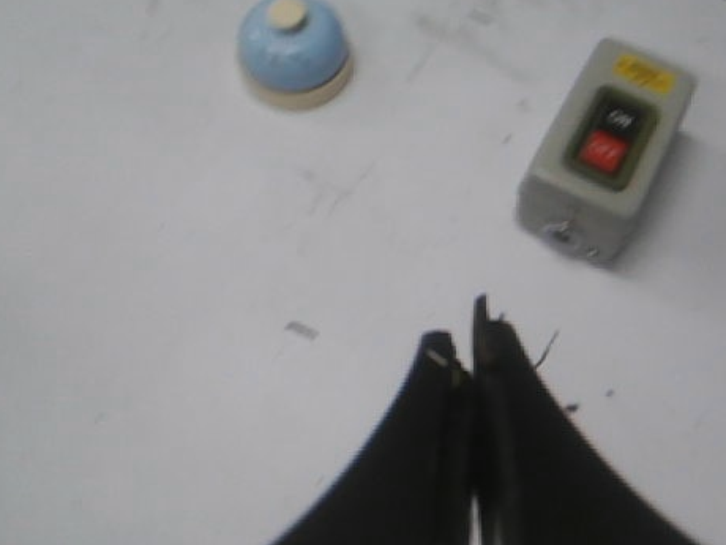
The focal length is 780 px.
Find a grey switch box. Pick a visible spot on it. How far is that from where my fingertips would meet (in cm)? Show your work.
Where the fingertips would meet: pixel (476, 389), depth: about 11.7 cm
Grey switch box: pixel (595, 163), depth: about 36.1 cm
Forward = object depth - fingertip depth = 36.1 - 11.7 = 24.4 cm
Right of the fingertips: about 6.2 cm
Down from the fingertips: about -3.8 cm
Total distance = sqrt(forward^2 + right^2 + down^2) = sqrt(24.4^2 + 6.2^2 + (-3.8)^2) = 25.5 cm
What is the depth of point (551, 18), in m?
0.48
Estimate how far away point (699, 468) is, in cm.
34.8
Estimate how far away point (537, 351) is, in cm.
36.9
